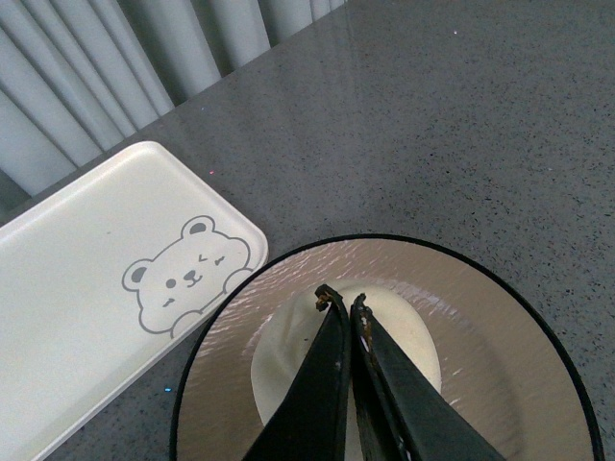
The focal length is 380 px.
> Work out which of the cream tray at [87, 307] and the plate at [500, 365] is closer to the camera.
The plate.
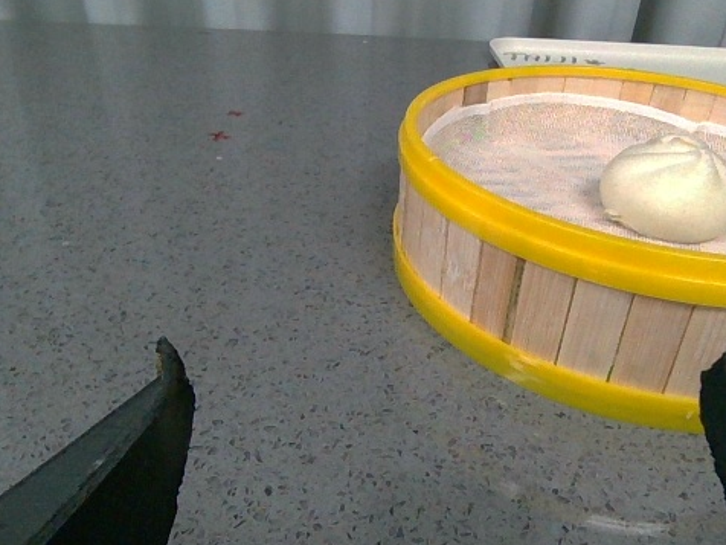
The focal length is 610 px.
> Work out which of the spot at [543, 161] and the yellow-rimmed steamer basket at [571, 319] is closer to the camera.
The yellow-rimmed steamer basket at [571, 319].
